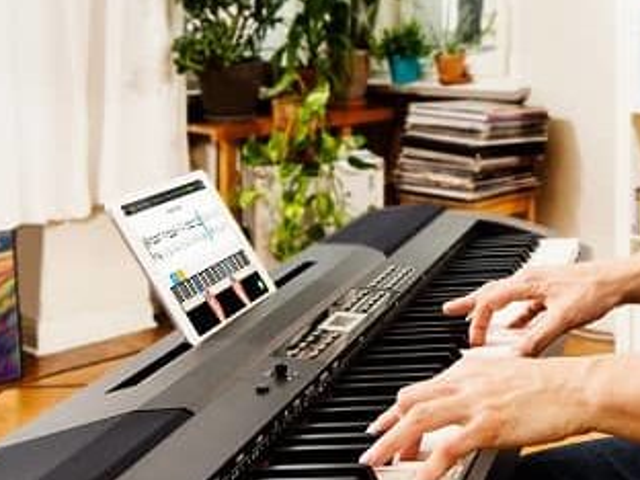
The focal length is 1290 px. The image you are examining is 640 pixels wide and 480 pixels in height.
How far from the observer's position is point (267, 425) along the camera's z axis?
121cm

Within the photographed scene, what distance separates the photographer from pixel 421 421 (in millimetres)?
1062

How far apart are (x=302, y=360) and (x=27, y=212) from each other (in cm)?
255

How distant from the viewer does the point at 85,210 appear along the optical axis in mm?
3910

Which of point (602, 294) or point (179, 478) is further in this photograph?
point (602, 294)

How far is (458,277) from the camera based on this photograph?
1.89 metres

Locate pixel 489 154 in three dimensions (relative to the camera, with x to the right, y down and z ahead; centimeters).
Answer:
(54, -27, 408)

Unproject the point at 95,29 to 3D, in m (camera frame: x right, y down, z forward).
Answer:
(-0.67, -0.63, 3.93)

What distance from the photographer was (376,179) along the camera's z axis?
409 centimetres

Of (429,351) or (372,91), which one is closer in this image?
(429,351)

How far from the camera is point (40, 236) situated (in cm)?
405

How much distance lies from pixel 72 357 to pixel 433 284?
2386mm

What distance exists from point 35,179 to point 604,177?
1.81m

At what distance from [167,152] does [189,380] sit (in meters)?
2.80

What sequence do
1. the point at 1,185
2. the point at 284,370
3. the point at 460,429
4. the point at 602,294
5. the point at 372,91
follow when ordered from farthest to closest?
1. the point at 372,91
2. the point at 1,185
3. the point at 602,294
4. the point at 284,370
5. the point at 460,429

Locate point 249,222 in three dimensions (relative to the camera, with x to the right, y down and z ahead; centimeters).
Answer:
(-23, -6, 419)

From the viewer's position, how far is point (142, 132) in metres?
4.02

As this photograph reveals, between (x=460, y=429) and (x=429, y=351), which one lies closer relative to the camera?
(x=460, y=429)

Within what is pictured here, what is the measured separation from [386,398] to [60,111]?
2.70m

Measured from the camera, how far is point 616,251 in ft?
13.2

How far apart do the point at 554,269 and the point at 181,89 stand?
2.66 m

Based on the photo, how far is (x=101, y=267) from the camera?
4186 millimetres

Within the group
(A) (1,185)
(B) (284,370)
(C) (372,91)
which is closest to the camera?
(B) (284,370)
